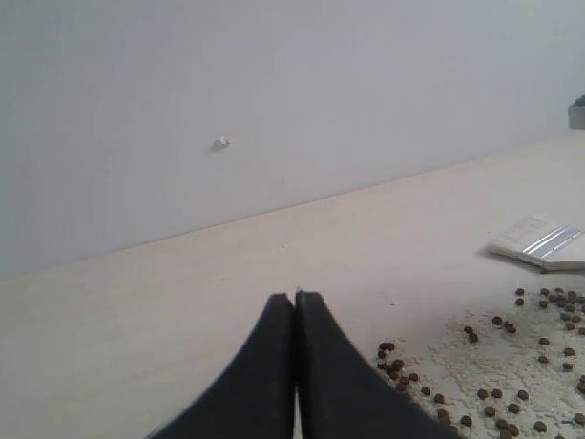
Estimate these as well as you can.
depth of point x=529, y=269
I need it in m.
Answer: Depth: 0.520 m.
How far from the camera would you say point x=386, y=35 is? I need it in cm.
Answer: It's 69.5 cm away.
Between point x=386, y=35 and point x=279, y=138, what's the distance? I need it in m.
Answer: Estimated: 0.220 m.
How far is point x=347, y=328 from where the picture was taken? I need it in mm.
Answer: Approximately 465 mm.
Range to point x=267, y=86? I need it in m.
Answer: Roughly 0.667 m from the viewpoint.
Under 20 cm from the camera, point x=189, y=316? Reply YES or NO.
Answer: NO
